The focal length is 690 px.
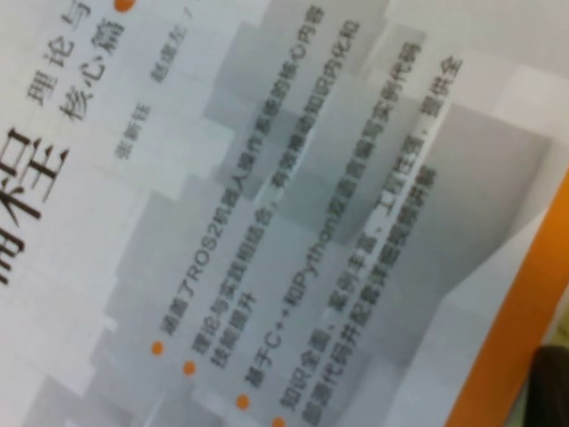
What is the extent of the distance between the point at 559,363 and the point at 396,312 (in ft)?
0.101

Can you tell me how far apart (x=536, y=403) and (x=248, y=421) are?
0.177ft

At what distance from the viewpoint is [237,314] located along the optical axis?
0.448 feet

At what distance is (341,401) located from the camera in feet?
0.422

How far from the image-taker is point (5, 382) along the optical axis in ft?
0.500

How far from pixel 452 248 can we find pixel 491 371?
0.023 meters

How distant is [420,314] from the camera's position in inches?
4.95

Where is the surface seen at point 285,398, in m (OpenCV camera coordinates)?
(0.000, 0.035, 0.132)

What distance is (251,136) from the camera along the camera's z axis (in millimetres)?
140

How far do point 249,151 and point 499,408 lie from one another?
0.068 metres

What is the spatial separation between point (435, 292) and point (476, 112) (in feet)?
0.112

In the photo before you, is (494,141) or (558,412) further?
(494,141)

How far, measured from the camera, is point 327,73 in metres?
0.137

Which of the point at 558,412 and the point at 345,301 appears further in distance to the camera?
the point at 345,301

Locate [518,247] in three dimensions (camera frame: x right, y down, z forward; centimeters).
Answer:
(4.2, 0.6, 12.3)

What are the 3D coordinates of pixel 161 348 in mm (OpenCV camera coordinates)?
(-25, 27, 141)

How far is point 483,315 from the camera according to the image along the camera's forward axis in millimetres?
123

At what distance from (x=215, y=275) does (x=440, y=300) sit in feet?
0.147

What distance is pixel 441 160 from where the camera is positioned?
0.419 ft

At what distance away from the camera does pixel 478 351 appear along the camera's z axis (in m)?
0.123

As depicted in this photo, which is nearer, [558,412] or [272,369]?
[558,412]
